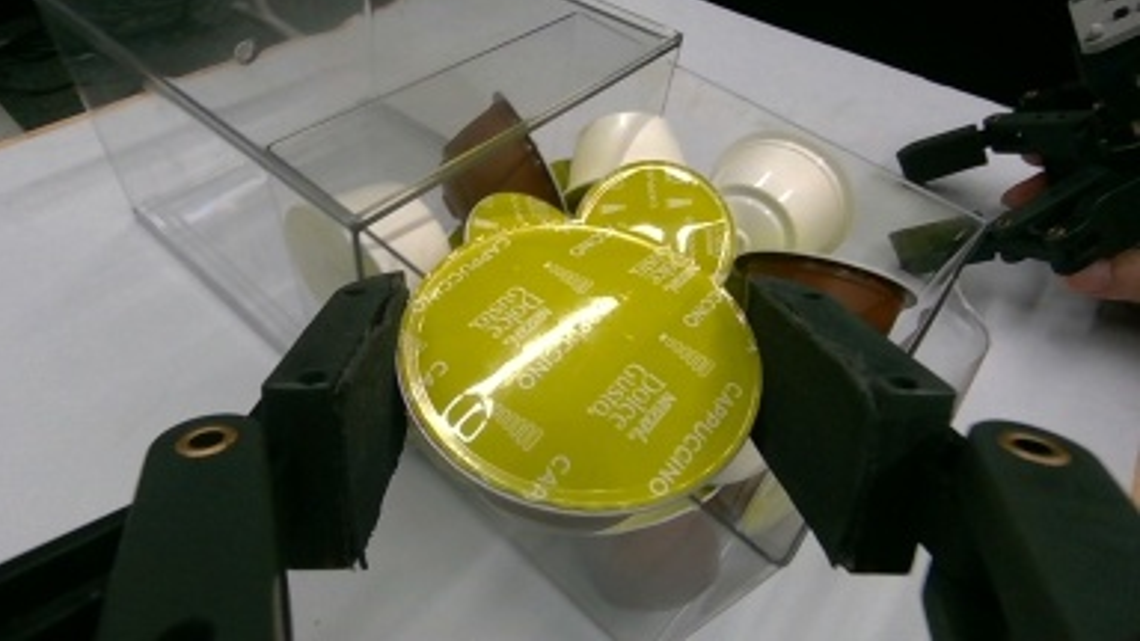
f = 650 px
width of the yellow-green foil lid near <577, 357> in scene: 5.3 centimetres
distance from camera to the yellow-green foil lid near <577, 357>: 9.4 centimetres
